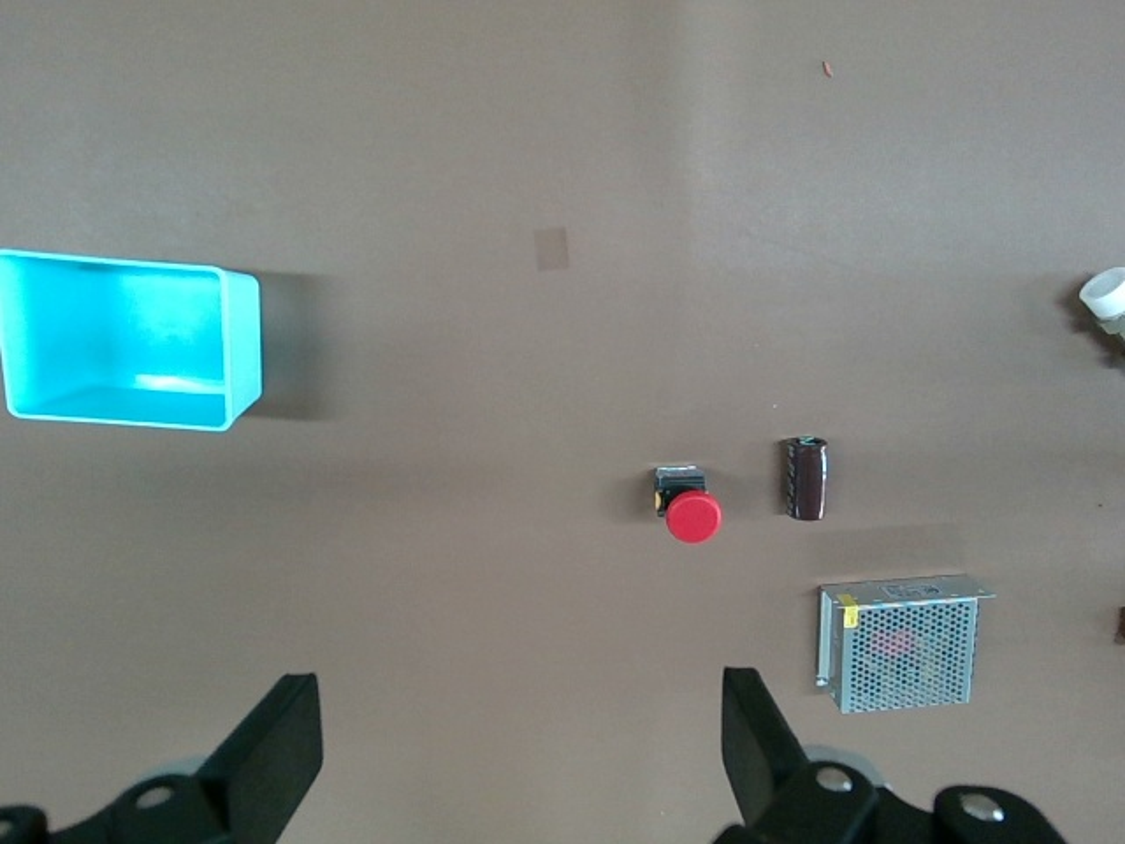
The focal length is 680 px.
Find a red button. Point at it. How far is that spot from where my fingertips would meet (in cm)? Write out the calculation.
Where the fingertips would meet: pixel (525, 687), depth ≈ 16.4 cm
Red button: pixel (693, 517), depth ≈ 48.0 cm
Ahead = object depth - fingertip depth = 48.0 - 16.4 = 31.6 cm
Right of the fingertips ≈ 9.9 cm
Down from the fingertips ≈ 0.0 cm
Straight-line distance = √(ahead² + right² + down²) = √(31.6² + 9.9² + 0.0²) = 33.1 cm
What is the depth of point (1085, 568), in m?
0.58
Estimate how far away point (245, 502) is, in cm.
54.5
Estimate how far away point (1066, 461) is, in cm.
55.8
